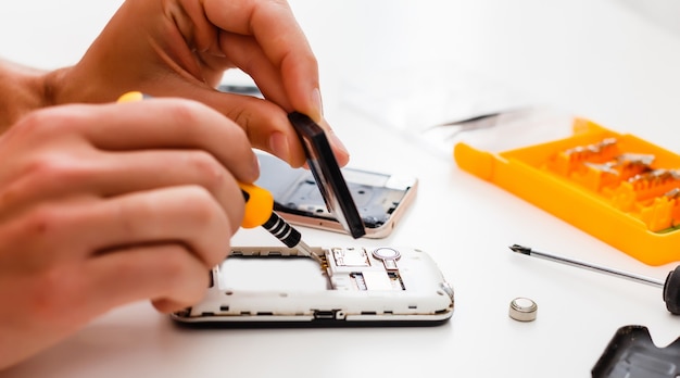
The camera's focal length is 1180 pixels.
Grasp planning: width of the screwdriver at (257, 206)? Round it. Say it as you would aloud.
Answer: Two centimetres.
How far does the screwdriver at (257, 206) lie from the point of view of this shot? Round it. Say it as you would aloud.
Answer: Fifty-one centimetres.
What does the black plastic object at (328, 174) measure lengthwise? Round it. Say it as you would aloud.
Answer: Six centimetres.
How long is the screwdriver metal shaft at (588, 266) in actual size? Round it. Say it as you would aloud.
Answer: Eight centimetres.
